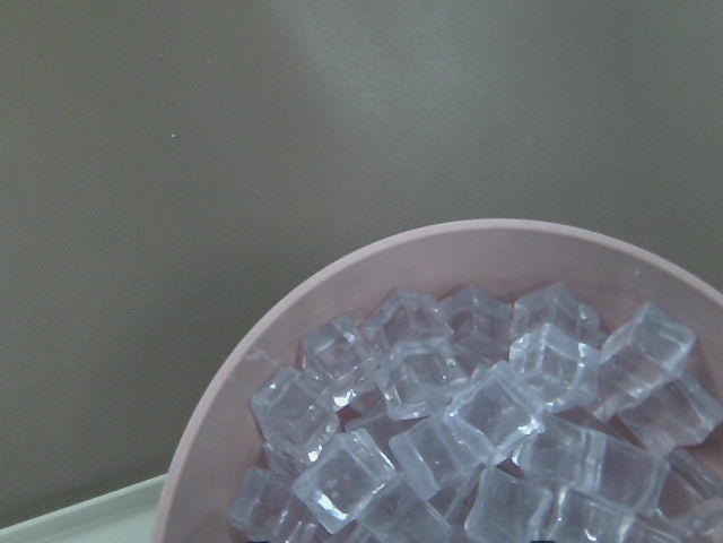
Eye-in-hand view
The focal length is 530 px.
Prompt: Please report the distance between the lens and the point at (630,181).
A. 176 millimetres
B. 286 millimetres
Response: B

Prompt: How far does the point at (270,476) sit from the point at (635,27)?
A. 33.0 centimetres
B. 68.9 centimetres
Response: A

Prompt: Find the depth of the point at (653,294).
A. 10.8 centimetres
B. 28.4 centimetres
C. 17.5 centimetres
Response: C

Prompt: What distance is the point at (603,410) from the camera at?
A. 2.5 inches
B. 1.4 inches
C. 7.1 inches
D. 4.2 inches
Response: C

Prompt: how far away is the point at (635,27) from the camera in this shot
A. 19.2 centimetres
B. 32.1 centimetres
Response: B

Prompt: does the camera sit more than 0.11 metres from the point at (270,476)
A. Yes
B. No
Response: A

